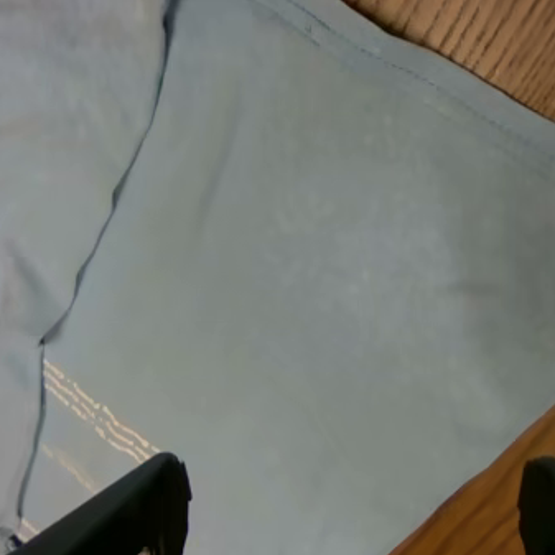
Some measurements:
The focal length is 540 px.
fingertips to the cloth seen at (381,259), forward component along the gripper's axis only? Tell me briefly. 12.0 cm ahead.
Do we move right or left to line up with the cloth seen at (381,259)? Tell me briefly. Right!
